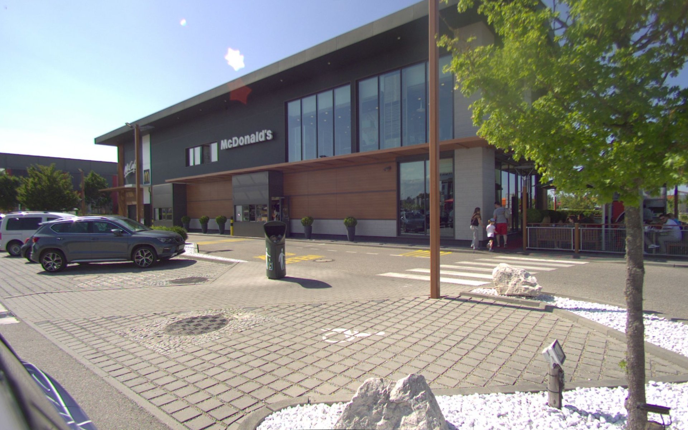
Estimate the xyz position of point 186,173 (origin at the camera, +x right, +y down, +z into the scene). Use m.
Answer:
(-12.26, -3.19, 28.81)

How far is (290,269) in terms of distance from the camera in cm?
1000

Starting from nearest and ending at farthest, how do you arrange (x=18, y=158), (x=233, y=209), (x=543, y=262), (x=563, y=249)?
(x=543, y=262), (x=563, y=249), (x=233, y=209), (x=18, y=158)

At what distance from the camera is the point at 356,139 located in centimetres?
1796

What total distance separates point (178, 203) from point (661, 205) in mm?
31917

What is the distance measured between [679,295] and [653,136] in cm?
591

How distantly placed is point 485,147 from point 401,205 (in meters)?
4.31

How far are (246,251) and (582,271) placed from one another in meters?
11.9

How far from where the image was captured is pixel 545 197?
23.2m

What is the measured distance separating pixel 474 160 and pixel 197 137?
21.4 m

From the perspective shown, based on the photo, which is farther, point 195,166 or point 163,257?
point 195,166

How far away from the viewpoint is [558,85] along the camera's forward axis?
2459 millimetres

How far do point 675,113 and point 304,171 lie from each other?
18.6 m

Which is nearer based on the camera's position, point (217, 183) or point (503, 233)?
point (503, 233)

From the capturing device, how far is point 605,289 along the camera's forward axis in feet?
22.1

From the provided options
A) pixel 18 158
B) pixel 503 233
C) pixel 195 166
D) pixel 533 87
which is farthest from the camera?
pixel 18 158

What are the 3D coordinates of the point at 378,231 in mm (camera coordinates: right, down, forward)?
(1882, 826, 17086)

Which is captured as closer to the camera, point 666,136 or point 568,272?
point 666,136

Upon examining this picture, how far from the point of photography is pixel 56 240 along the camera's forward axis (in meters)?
10.8

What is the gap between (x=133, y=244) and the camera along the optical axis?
10998 mm

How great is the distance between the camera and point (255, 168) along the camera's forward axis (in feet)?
76.0

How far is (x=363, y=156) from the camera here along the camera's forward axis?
1602 cm

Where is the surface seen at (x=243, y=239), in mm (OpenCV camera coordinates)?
(-5798, 1522, 21848)
